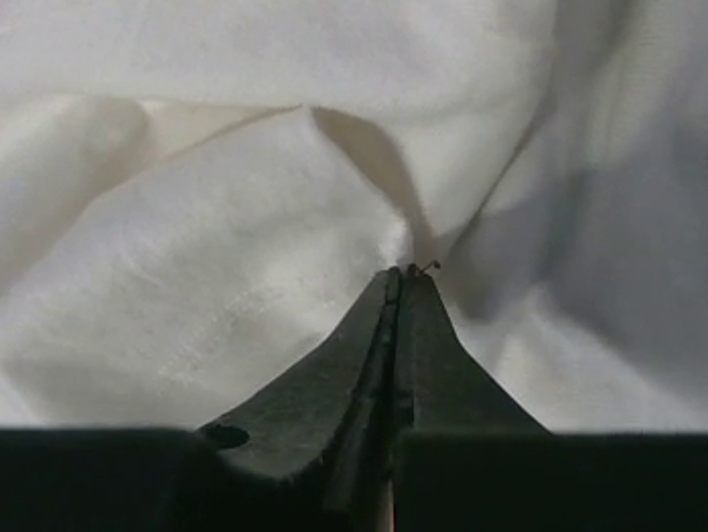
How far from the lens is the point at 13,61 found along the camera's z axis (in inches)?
6.47

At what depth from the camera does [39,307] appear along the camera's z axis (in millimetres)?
170

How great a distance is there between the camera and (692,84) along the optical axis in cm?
10.4

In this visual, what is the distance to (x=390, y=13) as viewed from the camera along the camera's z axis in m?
0.114

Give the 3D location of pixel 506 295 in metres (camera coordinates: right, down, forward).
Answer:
(0.028, 0.005, 0.147)

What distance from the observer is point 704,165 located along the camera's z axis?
0.109 m

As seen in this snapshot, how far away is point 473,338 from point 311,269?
35 millimetres

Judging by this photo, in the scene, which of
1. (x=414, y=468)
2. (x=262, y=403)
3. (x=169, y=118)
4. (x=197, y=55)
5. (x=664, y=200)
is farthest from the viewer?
(x=169, y=118)

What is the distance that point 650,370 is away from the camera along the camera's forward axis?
13.6 centimetres

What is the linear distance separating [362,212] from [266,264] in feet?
0.084

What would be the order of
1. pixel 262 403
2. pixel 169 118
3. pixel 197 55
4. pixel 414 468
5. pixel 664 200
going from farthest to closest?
pixel 169 118
pixel 197 55
pixel 664 200
pixel 262 403
pixel 414 468

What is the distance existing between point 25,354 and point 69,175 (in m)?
0.040

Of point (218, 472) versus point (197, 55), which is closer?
point (218, 472)

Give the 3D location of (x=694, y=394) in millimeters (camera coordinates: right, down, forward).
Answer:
(58, 22, 133)

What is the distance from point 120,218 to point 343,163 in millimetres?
50

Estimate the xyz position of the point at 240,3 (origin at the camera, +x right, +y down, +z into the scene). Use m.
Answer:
(-0.019, -0.043, 0.129)

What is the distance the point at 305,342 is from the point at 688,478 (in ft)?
0.462

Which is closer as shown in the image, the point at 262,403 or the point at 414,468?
the point at 414,468

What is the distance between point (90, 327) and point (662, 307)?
11.3cm

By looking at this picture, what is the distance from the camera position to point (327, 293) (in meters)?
0.160

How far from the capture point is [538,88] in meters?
0.112

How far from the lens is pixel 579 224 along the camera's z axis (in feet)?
0.421

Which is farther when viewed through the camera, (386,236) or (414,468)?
(386,236)
